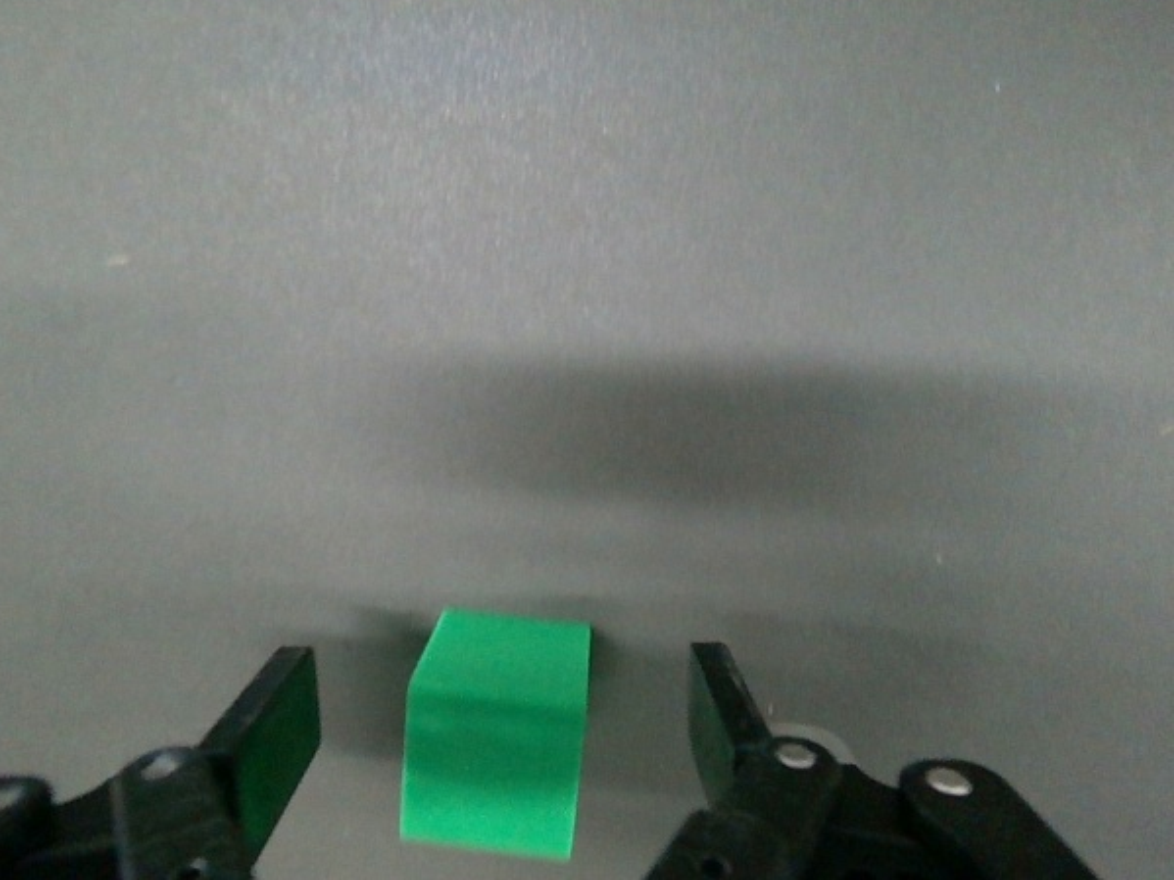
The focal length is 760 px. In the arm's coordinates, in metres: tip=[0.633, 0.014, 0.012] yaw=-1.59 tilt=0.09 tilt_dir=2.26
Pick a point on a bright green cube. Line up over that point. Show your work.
Bright green cube: at (496, 692)
Going straight down, the gripper lands at: (505, 705)
Gap right in the image ≈ 0.002 m
Gap up in the image ≈ 0.013 m
Image right, in the arm's axes = (cos(yaw), sin(yaw)) = (cos(-1.59), sin(-1.59)) = (-0.019, -1.000)
Image up, in the arm's axes = (-sin(yaw), cos(yaw)) = (1.000, -0.019)
Move = gap right * image right + gap up * image up = 0.002 * (-0.019, -1.000) + 0.013 * (1.000, -0.019) = (0.013, -0.002) m
New position = tip + move = (0.633, 0.014) + (0.013, -0.002) = (0.646, 0.012) m
Length of the move = sqrt(0.013^2 + (-0.002)^2) = 0.013 m
Lined up before moving (within 0.02 m)? 0.013 < 0.02, so yes
